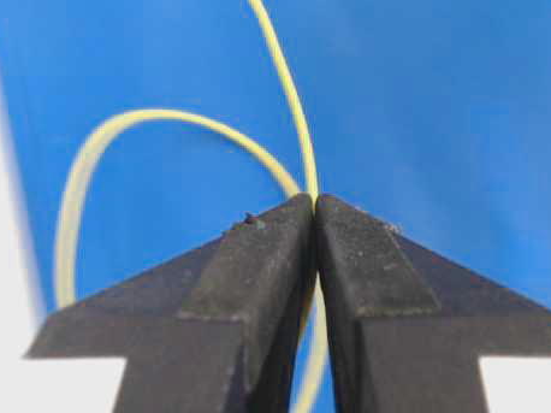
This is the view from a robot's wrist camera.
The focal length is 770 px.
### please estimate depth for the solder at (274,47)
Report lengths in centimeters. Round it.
28

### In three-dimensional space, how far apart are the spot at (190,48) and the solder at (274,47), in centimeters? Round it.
3

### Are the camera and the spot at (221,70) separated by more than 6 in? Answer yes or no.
yes

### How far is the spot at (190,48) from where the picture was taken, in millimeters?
277

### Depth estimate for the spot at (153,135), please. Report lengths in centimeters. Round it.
27

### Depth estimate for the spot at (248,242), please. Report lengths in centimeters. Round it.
11

